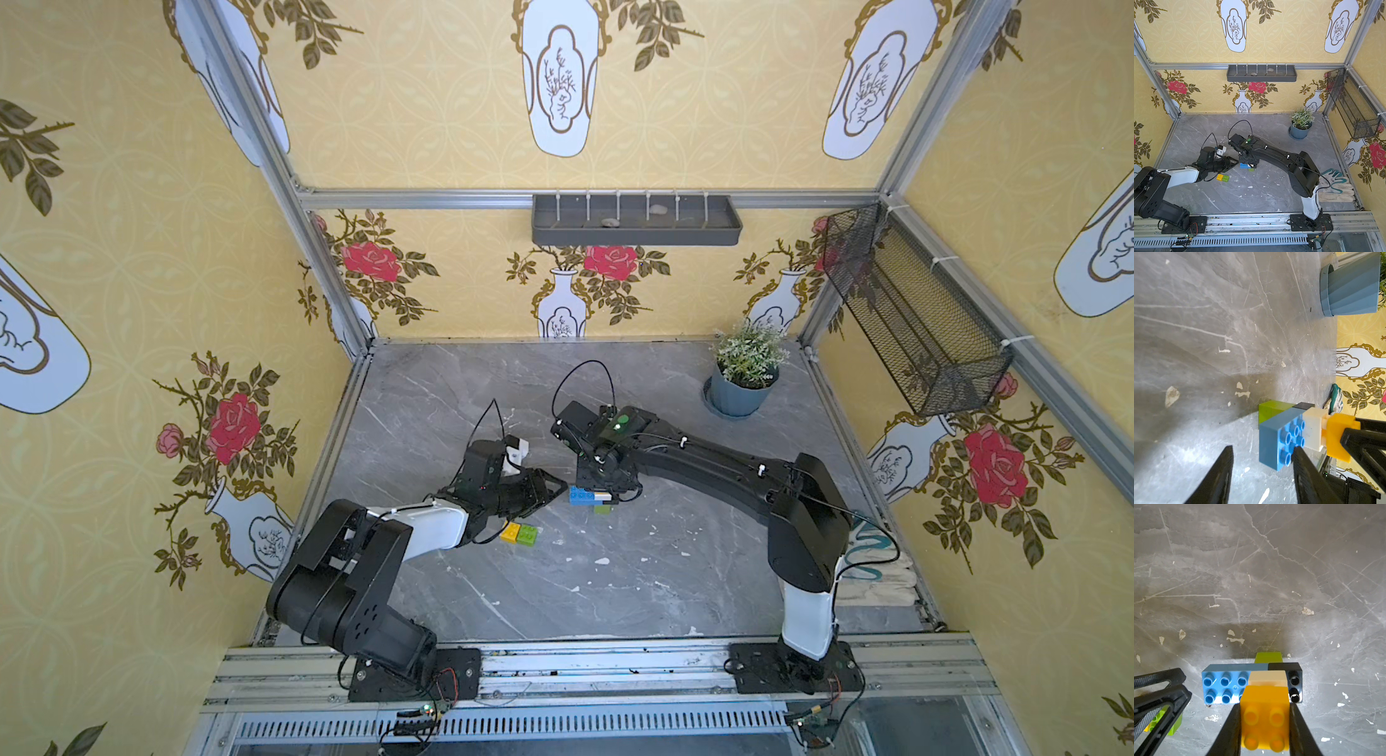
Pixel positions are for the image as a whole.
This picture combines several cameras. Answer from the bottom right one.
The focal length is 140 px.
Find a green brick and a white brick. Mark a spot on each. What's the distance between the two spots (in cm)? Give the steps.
Green brick: at (1268, 658), depth ~ 16.6 cm
White brick: at (1267, 678), depth ~ 10.2 cm
Offset across the image ~ 0.4 cm
Depth offset = 16.6 - 10.2 = 6.4 cm
Total distance = sqrt(offset across the image**2 + depth offset**2) = sqrt(0.4**2 + 6.4**2) = 6.4 cm
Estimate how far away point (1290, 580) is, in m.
0.18
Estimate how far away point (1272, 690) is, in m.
0.09
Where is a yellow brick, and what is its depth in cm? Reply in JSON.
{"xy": [1264, 696], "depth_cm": 8.5}
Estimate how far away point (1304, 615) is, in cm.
18.3
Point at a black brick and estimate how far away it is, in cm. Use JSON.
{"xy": [1294, 676], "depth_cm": 12.9}
